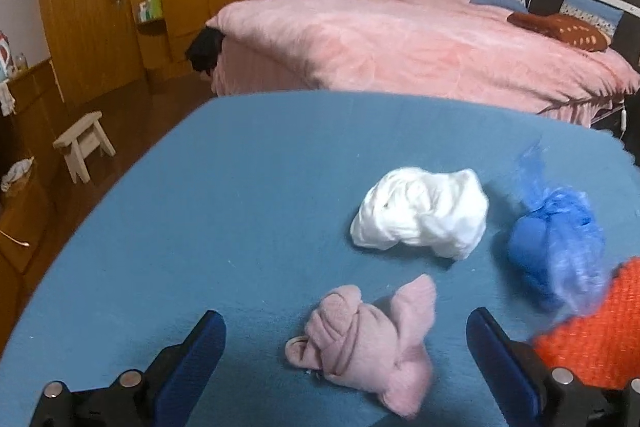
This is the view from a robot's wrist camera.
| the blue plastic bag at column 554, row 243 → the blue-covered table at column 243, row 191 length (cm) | 21.4 |
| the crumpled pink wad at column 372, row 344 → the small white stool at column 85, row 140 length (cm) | 174.7 |
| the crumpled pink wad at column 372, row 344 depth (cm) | 10.9 |
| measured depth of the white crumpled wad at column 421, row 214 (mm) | 163 |
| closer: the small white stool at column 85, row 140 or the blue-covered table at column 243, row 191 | blue-covered table |
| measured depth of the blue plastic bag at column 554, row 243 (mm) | 139 |
